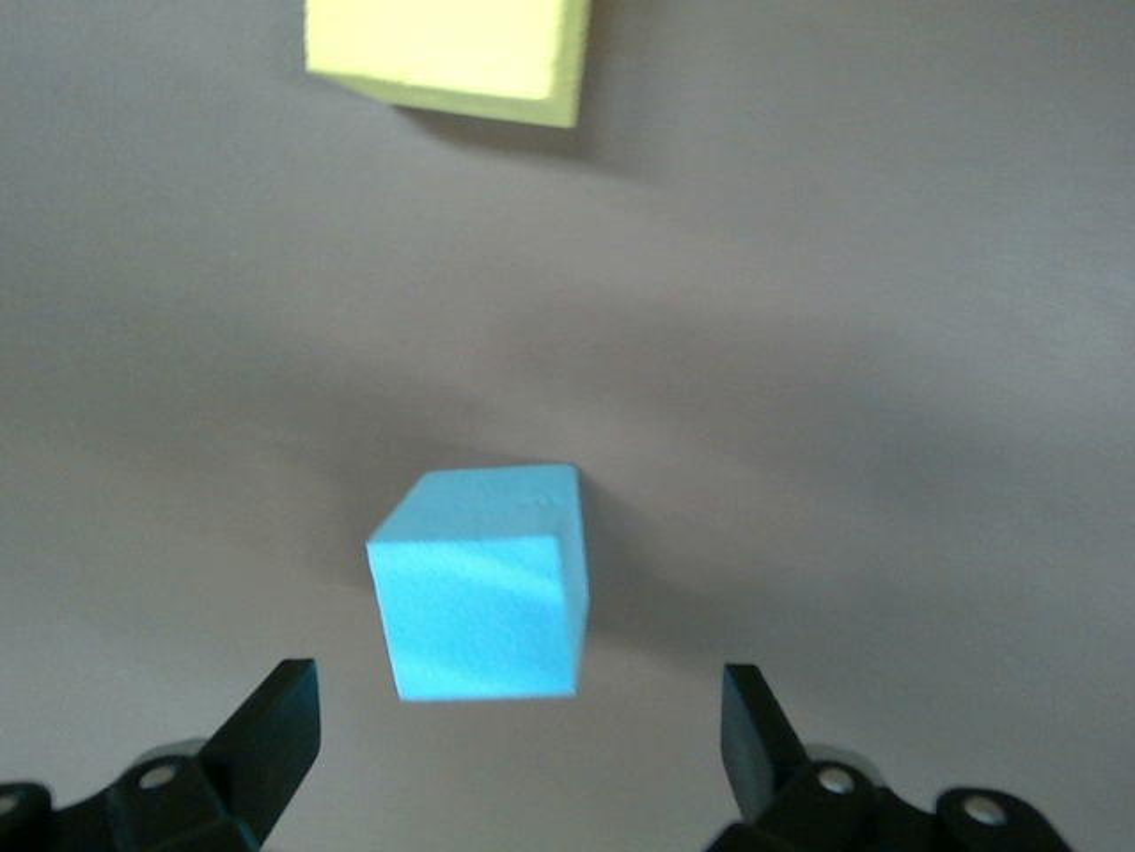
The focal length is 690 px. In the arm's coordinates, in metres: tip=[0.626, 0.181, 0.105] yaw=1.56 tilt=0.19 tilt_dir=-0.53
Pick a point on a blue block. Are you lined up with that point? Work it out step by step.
Blue block: pixel (479, 563)
Going straight down, the gripper lands at: (549, 584)
Offset right in the image: about -0.021 m
Offset up in the image: about 0.007 m
Image right, in the arm's axes = (cos(yaw), sin(yaw)) = (cos(1.56), sin(1.56)) = (0.011, 1.000)
Image up, in the arm's axes = (-sin(yaw), cos(yaw)) = (-1.000, 0.011)
Move = offset right * image right + offset up * image up = -0.021 * (0.011, 1.000) + 0.007 * (-1.000, 0.011) = (-0.007, -0.021) m
New position = tip + move = (0.626, 0.181) + (-0.007, -0.021) = (0.619, 0.160) m
Length of the move = sqrt((-0.007)^2 + (-0.021)^2) = 0.022 m
Lined up (within 0.02 m)? 0.022 >= 0.02, so no
